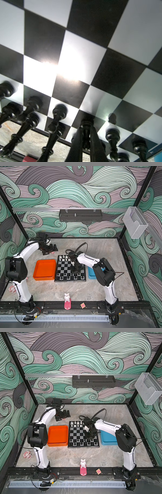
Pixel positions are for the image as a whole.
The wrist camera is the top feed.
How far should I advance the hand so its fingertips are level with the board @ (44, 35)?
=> It's 1.5 centimetres.
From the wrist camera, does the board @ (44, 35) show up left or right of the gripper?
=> Going by the photo, left.
